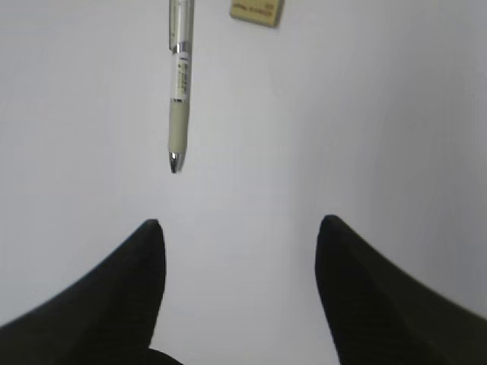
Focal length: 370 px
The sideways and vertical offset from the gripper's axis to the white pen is 40 mm left and 37 mm up.
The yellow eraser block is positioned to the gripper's right.
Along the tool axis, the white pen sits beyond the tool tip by 175 mm.
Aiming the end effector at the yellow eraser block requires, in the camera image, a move up.
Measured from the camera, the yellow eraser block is 245 mm away.
